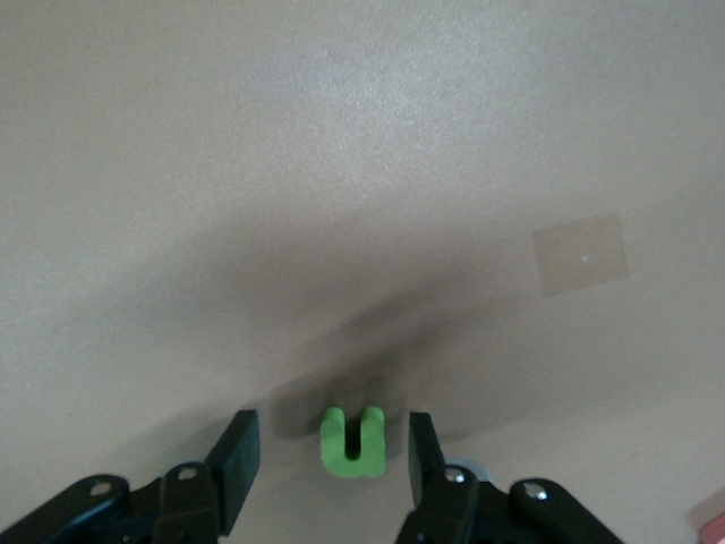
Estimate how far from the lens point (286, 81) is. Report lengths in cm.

14.4cm

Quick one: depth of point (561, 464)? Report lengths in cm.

16.4cm

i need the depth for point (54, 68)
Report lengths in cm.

14.5cm

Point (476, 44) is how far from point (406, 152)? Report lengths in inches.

1.6in

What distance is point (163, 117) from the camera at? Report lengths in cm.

14.7cm

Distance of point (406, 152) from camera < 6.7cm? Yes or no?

no

